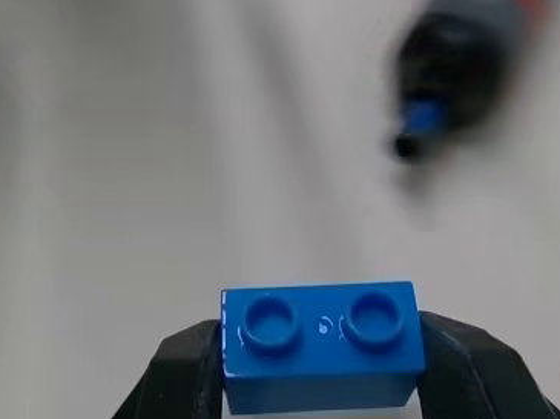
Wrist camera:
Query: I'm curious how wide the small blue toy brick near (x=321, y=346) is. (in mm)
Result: 21
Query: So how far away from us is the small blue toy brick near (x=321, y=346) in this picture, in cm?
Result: 9.2
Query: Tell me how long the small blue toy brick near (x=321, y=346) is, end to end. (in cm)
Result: 3.0
